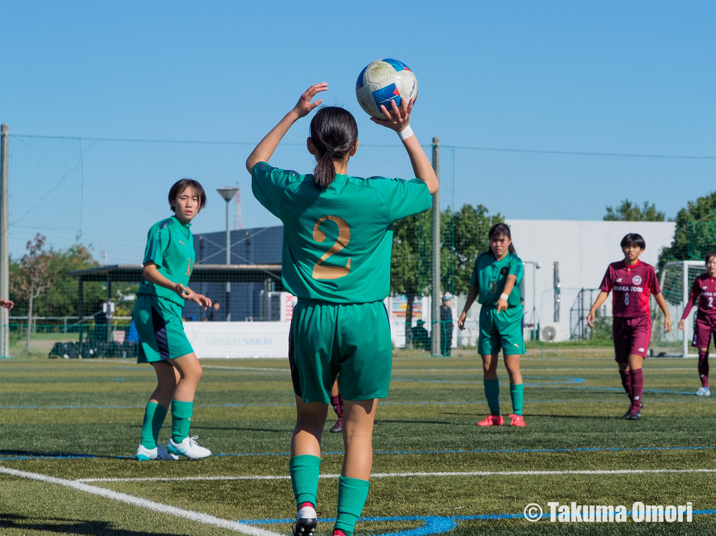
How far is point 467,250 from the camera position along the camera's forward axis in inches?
1303

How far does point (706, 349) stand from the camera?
12367 millimetres

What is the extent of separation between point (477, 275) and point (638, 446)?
252 cm

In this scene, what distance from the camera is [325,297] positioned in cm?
351

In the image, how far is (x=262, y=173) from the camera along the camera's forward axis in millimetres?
3668

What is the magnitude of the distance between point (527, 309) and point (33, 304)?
88.9 ft

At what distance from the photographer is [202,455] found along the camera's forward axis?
20.2 feet

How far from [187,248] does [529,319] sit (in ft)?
136

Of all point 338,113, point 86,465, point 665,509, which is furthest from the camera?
point 86,465

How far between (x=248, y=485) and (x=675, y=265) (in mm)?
24192

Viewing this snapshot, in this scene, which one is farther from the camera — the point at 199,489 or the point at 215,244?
the point at 215,244

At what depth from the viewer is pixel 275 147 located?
3854 mm

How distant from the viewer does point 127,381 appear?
52.2ft

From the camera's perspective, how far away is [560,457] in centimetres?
610

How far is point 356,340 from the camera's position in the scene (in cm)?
348

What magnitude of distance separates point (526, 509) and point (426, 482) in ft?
2.88

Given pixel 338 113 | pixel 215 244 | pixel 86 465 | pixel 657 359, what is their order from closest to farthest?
pixel 338 113, pixel 86 465, pixel 657 359, pixel 215 244

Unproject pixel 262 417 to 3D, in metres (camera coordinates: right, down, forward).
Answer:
(-0.98, 1.55, 9.29)

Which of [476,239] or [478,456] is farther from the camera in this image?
[476,239]

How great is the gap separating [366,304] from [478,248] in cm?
3085

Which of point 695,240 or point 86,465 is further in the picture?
point 695,240

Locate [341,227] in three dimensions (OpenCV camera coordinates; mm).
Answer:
(-63, -159, 3527)

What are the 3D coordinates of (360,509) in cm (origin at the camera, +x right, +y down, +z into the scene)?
(1, 93, 344)
